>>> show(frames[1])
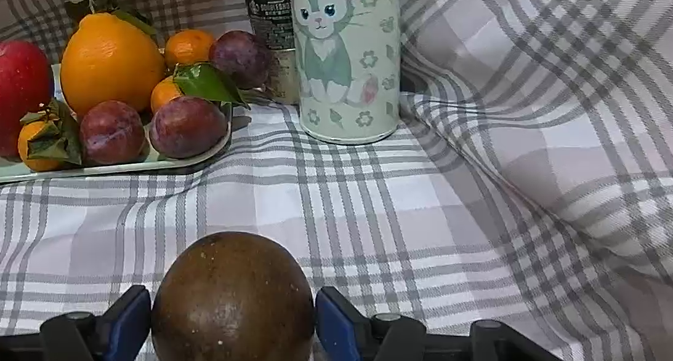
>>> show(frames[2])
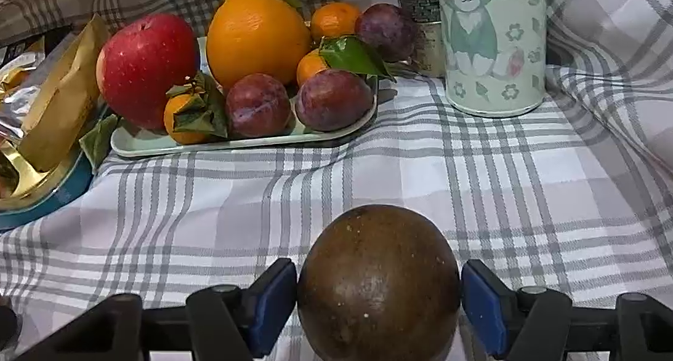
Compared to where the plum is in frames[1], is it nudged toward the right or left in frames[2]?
Right.
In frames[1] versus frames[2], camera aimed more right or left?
Right.
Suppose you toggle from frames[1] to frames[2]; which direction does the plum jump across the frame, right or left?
Right.
